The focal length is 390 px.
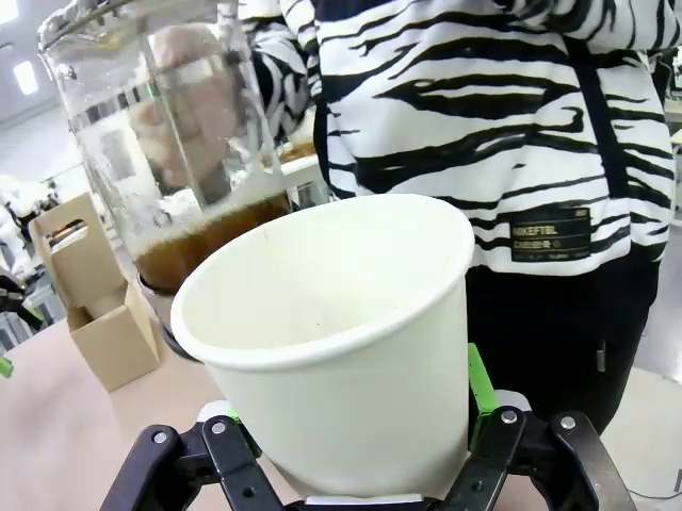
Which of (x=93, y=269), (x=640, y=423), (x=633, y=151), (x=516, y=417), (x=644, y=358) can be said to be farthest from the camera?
(x=644, y=358)

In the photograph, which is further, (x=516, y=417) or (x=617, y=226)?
(x=617, y=226)

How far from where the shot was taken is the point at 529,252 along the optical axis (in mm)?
252

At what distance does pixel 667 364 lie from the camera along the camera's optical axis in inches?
42.44

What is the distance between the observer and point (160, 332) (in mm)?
518

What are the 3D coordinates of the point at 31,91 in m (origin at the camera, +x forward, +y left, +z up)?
(3.301, 3.796, 2.123)

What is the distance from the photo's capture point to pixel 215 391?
0.368m

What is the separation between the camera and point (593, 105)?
207mm

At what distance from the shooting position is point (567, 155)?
0.730ft

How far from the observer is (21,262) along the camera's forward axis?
83.21 inches

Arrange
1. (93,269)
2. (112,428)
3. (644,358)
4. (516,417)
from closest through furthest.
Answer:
(516,417)
(112,428)
(93,269)
(644,358)

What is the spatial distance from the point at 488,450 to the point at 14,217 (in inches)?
93.67

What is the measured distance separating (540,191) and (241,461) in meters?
0.238

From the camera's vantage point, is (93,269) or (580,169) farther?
(93,269)

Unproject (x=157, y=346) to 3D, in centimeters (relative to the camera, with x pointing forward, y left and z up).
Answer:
(48.4, 25.2, -11.3)

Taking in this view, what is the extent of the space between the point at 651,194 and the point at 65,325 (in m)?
0.910

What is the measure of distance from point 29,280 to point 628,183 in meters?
2.725

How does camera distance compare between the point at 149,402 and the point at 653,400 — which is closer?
the point at 149,402

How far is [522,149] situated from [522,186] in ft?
0.084

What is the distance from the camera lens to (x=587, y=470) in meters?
0.075

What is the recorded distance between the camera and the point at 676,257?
5.382 ft

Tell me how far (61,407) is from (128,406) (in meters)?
0.131

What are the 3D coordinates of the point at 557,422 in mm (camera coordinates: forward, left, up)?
(97, -64, -47)
